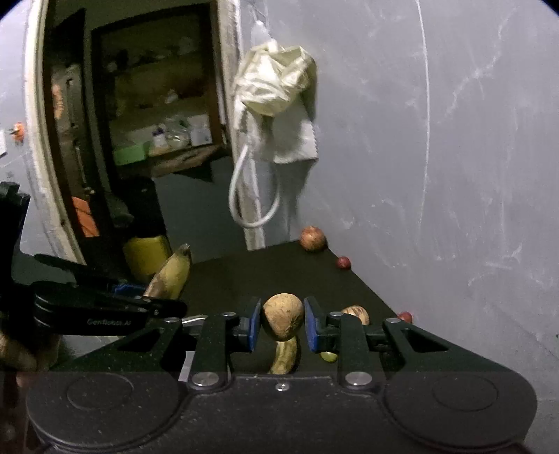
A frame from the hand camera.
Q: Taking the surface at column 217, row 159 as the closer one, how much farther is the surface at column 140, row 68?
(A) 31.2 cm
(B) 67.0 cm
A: A
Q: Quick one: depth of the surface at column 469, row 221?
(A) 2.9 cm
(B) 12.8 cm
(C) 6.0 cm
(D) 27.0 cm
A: D
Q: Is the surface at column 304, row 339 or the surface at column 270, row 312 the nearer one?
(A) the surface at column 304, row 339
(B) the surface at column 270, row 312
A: B
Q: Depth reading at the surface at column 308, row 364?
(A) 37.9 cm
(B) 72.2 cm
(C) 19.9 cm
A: A
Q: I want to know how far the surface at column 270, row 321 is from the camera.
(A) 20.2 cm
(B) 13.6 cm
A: B
